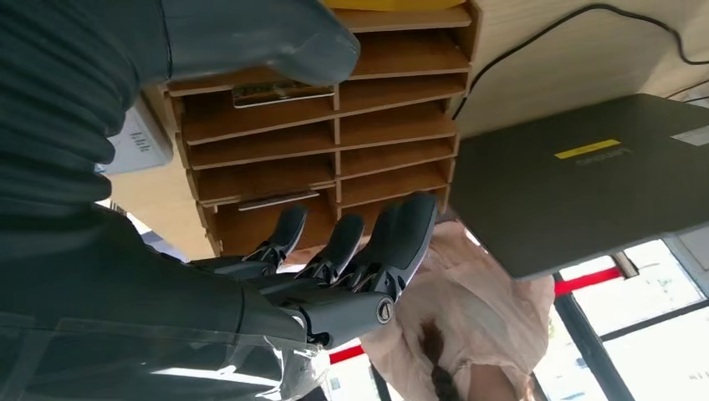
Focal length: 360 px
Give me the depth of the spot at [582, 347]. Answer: Close to 324.7 cm.
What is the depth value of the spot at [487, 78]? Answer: Roughly 39.4 cm from the viewpoint.
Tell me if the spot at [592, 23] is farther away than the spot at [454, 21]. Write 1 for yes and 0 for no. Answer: 1
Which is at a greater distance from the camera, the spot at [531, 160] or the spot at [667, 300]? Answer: Looks like the spot at [667, 300].
